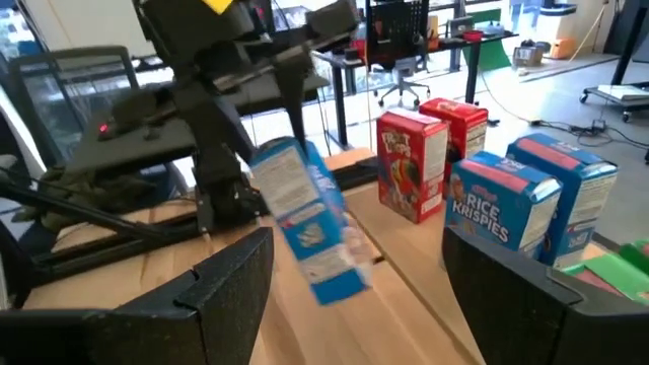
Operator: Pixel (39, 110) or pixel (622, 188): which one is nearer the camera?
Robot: The nearer to the camera, of pixel (39, 110) and pixel (622, 188), is pixel (39, 110).
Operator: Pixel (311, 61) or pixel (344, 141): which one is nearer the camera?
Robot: The nearer to the camera, of pixel (311, 61) and pixel (344, 141), is pixel (311, 61).
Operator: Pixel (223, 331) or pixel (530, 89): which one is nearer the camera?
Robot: The nearer to the camera, of pixel (223, 331) and pixel (530, 89), is pixel (223, 331).
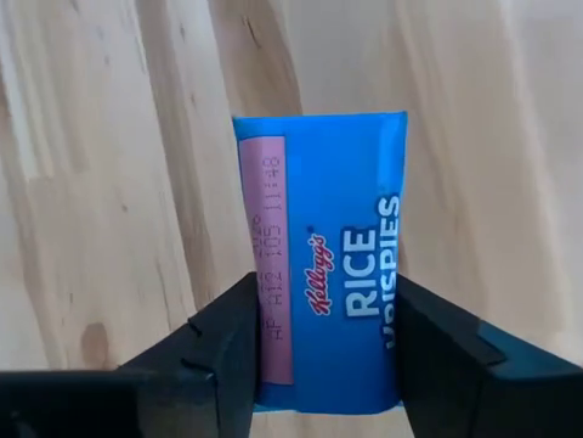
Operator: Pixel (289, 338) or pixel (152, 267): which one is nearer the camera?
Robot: The nearer to the camera, of pixel (289, 338) and pixel (152, 267), is pixel (289, 338).
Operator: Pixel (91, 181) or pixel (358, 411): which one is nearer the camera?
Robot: The nearer to the camera, of pixel (91, 181) and pixel (358, 411), is pixel (358, 411).
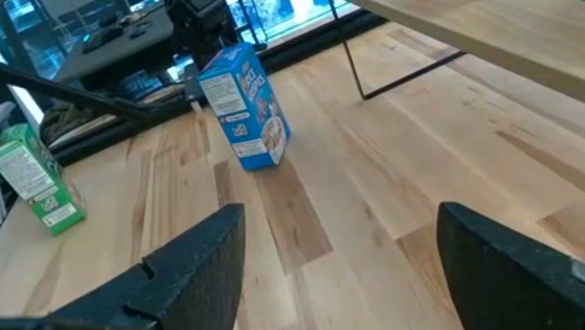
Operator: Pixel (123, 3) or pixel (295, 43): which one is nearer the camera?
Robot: The nearer to the camera, of pixel (123, 3) and pixel (295, 43), is pixel (295, 43).
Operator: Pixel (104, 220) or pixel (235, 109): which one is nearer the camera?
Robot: The nearer to the camera, of pixel (104, 220) and pixel (235, 109), is pixel (235, 109).
